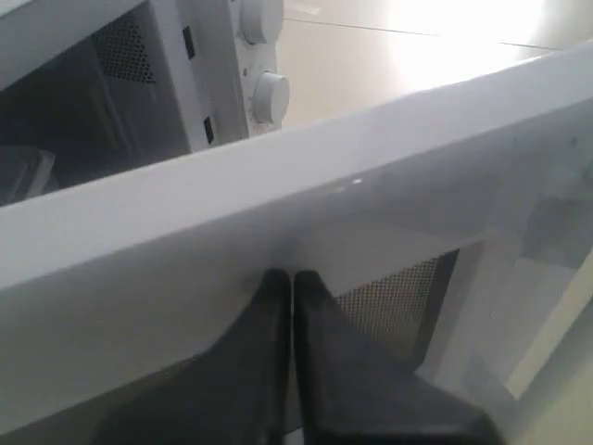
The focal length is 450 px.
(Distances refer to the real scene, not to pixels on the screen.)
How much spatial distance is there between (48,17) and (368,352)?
8.45 inches

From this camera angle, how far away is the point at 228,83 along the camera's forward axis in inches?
12.79

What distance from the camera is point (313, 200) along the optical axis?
109mm

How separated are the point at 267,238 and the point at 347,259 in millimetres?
30

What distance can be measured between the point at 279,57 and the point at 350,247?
2.092ft

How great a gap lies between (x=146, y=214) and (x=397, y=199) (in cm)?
6.3

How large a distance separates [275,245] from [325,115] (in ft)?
1.626

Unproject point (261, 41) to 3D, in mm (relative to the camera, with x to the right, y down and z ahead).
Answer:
(-25, -120, 341)

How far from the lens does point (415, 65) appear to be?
0.673 metres

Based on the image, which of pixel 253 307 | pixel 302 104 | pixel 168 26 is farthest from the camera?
pixel 302 104

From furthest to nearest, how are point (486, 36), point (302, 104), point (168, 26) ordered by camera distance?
point (486, 36)
point (302, 104)
point (168, 26)

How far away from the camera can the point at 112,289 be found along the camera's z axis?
101 mm

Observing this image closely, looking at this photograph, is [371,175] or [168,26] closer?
[371,175]

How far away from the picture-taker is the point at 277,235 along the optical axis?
111mm

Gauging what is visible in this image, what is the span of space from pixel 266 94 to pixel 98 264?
29.7cm

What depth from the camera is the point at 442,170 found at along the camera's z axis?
0.119m

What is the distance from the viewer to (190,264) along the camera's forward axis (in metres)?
0.105

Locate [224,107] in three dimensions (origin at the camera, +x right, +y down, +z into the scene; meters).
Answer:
(-0.051, -0.069, 0.333)

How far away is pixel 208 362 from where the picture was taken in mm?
72

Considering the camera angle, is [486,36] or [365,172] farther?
[486,36]

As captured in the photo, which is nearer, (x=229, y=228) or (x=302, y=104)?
(x=229, y=228)

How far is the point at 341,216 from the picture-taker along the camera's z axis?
0.376ft

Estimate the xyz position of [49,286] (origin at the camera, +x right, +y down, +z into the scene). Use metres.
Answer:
(-0.050, 0.017, 0.095)
